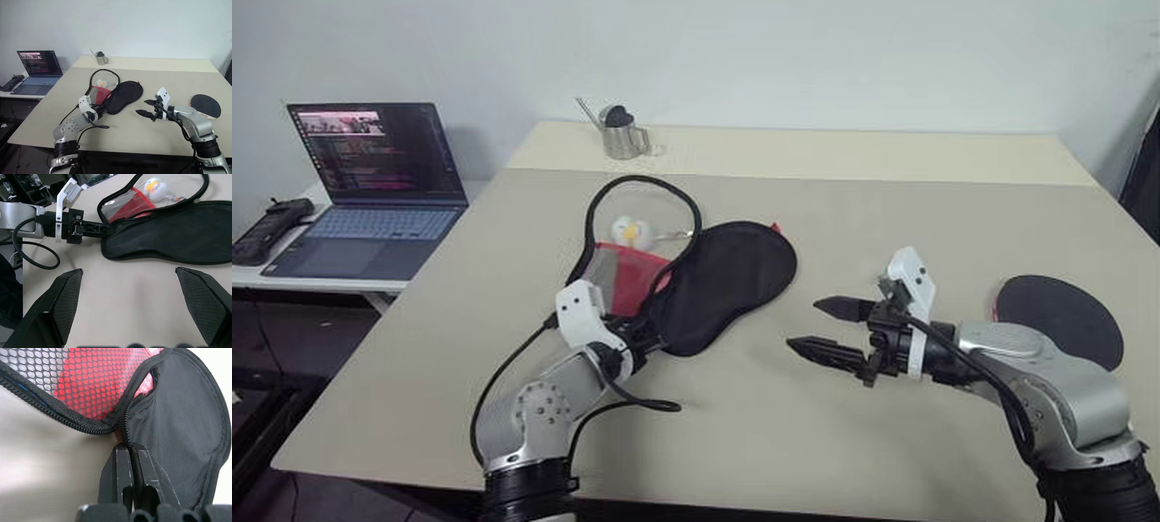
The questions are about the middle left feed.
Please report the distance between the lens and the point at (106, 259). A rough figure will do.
about 29cm
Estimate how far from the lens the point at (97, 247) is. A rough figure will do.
about 32cm
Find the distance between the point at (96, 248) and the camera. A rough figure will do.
about 32cm
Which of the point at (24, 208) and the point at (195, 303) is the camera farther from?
the point at (24, 208)
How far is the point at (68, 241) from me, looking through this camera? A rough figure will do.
about 28cm
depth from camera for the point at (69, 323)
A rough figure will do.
about 8cm
